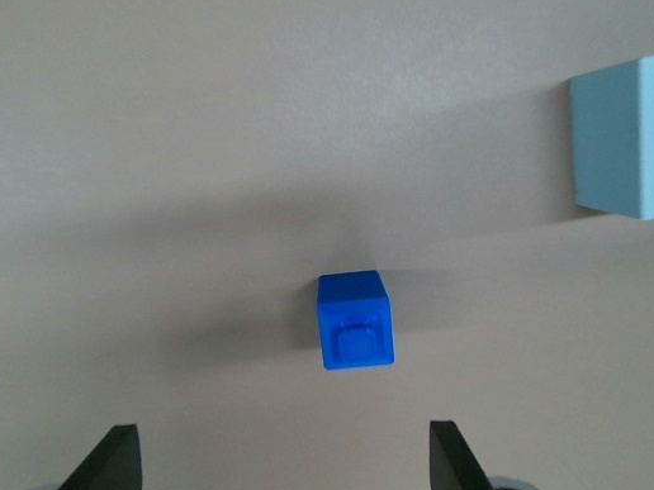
**Question:** depth of the spot at pixel (x=331, y=153)
[inches]
**Answer:** 13.8 inches

**Question:** how far between the spot at pixel (x=57, y=266) and the spot at pixel (x=633, y=329)
[inches]
**Answer:** 17.5 inches

**Question:** Is the spot at pixel (x=363, y=215) more distant from the camera than 23 inches?
**Answer:** no

**Question:** How far is the spot at pixel (x=354, y=346) located from the spot at pixel (x=363, y=215)? [inches]
**Answer:** 4.1 inches

